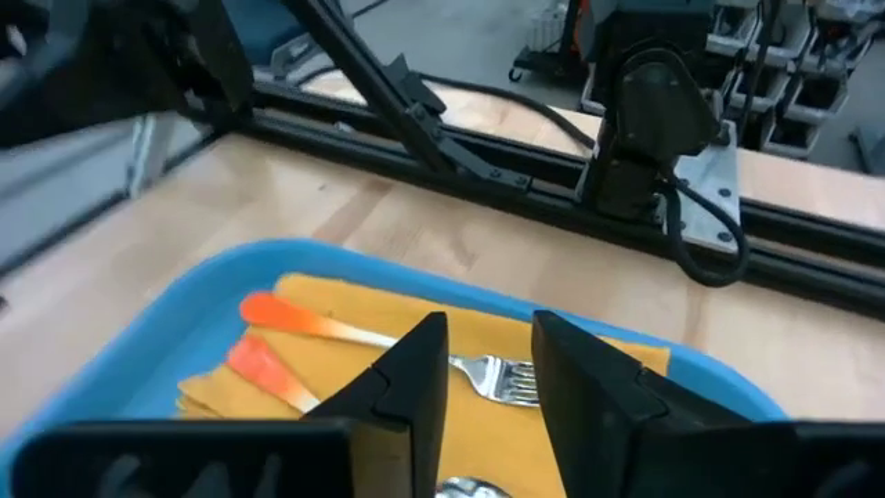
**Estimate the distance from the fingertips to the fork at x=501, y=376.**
13.6cm.

